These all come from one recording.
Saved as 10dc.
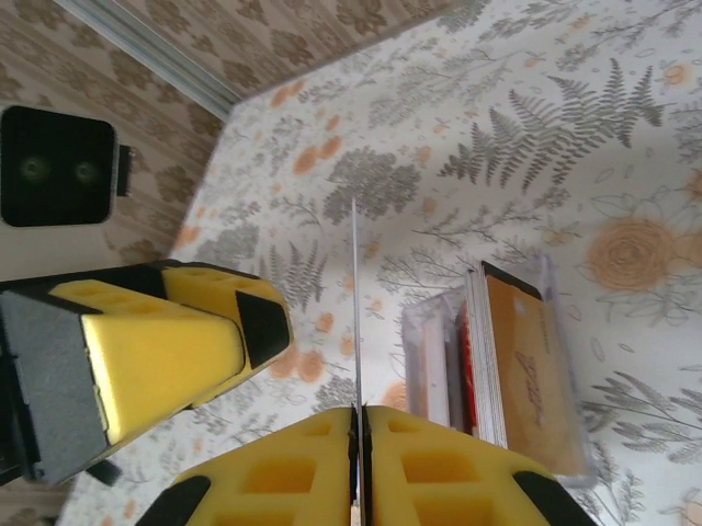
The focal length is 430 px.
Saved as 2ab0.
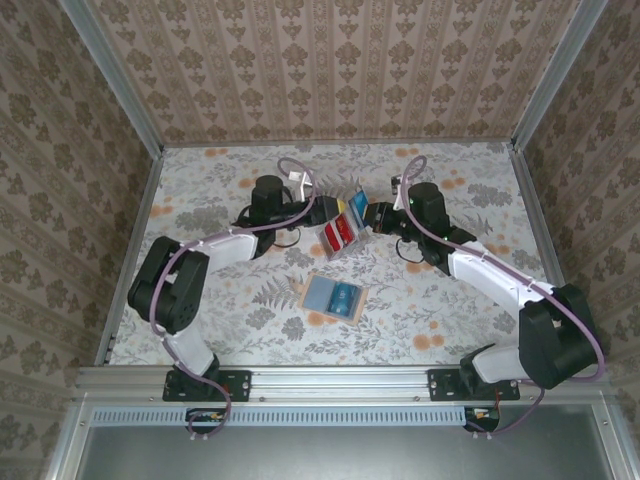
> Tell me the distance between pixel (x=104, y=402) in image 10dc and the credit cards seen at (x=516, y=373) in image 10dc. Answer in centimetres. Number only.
16.0
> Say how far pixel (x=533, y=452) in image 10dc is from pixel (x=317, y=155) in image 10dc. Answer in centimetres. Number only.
40.3
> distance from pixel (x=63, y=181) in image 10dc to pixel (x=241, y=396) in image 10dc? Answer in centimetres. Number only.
31.4
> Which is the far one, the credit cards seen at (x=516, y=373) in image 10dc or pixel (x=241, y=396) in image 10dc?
pixel (x=241, y=396) in image 10dc
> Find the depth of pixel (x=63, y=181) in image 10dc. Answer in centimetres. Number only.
15.6
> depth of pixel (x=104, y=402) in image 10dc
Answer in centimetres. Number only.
11.0
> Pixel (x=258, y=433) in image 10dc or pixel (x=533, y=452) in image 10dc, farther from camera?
pixel (x=258, y=433) in image 10dc
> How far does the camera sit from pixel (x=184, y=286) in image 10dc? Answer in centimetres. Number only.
16.4
